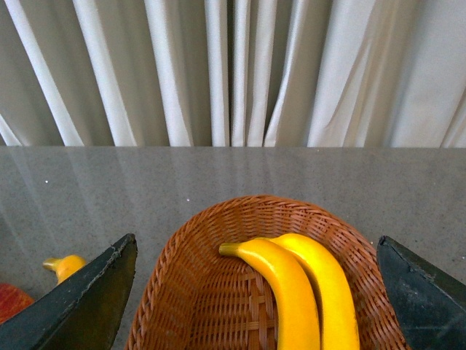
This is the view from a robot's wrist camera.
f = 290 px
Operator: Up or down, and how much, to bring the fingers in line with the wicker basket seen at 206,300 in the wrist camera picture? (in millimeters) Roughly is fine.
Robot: 211 down
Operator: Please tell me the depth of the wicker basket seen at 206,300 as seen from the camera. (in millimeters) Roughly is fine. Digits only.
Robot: 324
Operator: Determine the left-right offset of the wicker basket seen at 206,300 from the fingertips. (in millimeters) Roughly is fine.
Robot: 38 to the left
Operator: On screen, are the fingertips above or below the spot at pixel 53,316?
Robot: above
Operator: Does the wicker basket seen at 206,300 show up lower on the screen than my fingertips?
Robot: yes
